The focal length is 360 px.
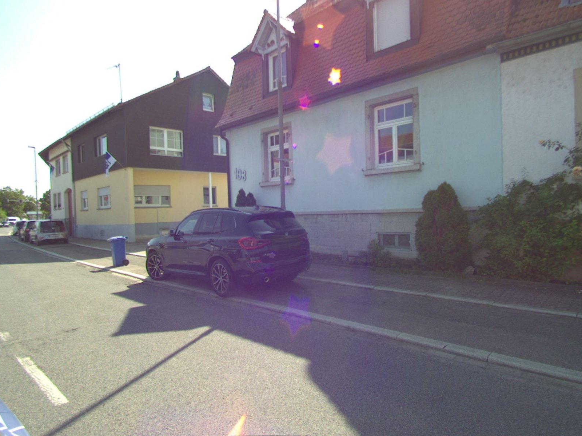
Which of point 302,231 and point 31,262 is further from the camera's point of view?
point 31,262

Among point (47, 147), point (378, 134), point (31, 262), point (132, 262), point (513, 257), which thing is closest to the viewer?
point (513, 257)

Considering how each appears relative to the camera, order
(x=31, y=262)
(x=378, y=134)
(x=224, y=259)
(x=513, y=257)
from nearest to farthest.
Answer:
(x=224, y=259), (x=513, y=257), (x=378, y=134), (x=31, y=262)

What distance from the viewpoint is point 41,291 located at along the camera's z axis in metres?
7.87

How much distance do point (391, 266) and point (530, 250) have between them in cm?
287

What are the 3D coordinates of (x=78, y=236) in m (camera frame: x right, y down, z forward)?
(-15.59, 1.33, 25.91)

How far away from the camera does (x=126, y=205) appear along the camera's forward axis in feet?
66.0

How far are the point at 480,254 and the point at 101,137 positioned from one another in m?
22.8

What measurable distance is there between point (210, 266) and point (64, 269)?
7478mm

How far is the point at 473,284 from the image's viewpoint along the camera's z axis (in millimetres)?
6822

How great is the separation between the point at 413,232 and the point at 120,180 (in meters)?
17.4

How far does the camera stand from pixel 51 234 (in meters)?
20.9

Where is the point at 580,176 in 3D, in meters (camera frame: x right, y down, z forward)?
(5.21, -0.74, 6.78)

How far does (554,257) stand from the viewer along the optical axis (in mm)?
6634

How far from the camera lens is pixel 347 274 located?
8.28 meters

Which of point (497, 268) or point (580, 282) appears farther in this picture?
point (497, 268)

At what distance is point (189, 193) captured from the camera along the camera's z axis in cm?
2371

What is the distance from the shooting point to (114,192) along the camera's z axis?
21.2 m

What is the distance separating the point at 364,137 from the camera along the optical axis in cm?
974

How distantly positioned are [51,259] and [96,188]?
9833 millimetres

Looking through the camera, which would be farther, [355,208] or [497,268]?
[355,208]

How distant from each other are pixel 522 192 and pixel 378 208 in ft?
10.4

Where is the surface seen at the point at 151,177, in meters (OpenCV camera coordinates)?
(-8.72, -2.44, 22.27)
